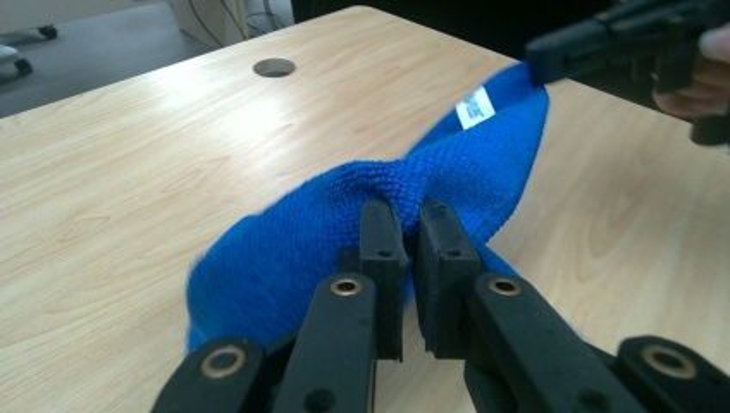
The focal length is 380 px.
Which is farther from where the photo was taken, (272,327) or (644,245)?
(644,245)

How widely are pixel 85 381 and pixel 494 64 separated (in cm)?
50.8

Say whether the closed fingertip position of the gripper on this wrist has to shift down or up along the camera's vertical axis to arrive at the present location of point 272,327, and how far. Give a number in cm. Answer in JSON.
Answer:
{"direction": "down", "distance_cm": 3.1}

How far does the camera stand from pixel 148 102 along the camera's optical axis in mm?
374

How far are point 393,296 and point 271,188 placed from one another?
0.794ft

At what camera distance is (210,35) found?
1.669 m

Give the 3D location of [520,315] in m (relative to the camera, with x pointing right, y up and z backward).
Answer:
(0.026, -0.018, -0.062)

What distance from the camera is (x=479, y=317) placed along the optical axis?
0.218ft

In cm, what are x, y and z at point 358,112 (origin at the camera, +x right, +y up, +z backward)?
(-0.7, 9.6, -38.3)

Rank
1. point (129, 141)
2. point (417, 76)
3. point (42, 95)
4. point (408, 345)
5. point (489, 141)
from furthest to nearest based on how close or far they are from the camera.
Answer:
point (42, 95) → point (417, 76) → point (129, 141) → point (408, 345) → point (489, 141)

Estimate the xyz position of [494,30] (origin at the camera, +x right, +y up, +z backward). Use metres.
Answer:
(0.379, 0.519, -1.092)

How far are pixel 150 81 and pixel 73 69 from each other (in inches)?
60.54

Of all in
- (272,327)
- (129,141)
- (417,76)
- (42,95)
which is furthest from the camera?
(42,95)

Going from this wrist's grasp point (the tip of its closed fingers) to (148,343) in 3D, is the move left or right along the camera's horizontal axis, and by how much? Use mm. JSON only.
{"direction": "left", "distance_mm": 131}

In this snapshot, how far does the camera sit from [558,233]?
284 mm

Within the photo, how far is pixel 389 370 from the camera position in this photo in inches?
8.07

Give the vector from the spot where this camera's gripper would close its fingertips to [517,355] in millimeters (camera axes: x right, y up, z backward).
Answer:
(12, -14, 60)

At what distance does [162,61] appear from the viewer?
1.615m

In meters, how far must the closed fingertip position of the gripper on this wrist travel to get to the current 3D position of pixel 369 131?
0.261

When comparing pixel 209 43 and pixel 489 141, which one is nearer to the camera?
pixel 489 141

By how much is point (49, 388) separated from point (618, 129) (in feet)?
1.663

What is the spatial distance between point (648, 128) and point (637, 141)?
0.038m

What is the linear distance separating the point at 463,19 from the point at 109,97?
1096mm

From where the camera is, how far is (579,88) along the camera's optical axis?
45.2 cm

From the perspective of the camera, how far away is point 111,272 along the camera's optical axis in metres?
0.236

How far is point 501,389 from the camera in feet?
0.205

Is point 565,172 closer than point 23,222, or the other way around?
point 23,222
